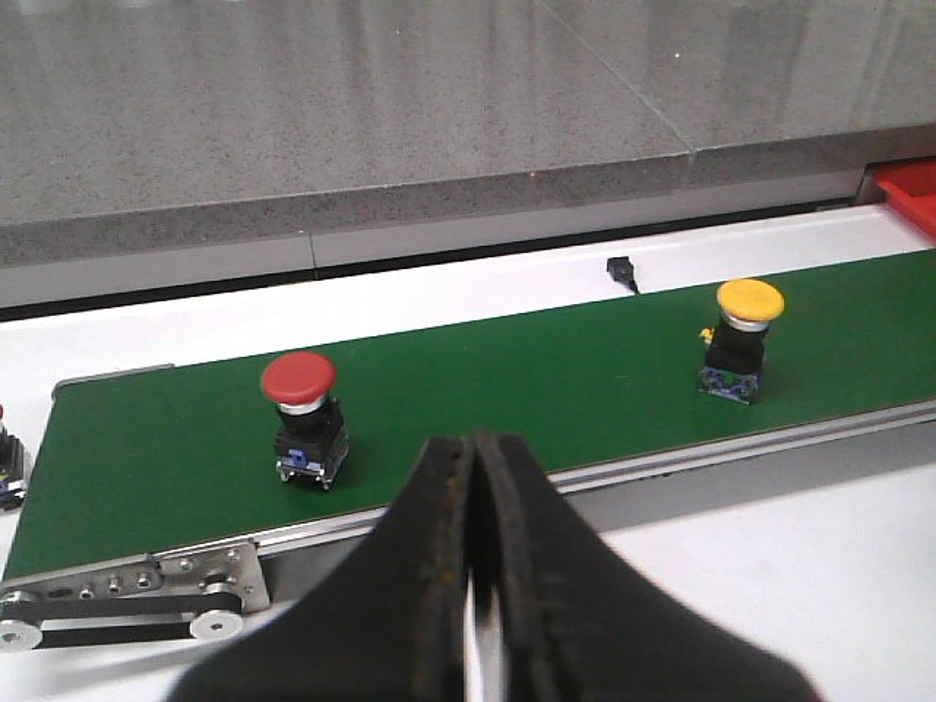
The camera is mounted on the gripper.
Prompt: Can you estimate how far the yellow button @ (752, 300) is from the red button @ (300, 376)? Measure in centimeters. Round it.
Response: 26 cm

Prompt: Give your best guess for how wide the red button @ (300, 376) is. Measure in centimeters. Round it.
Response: 4 cm

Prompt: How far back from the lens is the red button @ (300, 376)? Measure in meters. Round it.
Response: 0.38 m

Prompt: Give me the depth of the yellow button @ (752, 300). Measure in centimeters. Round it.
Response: 43 cm

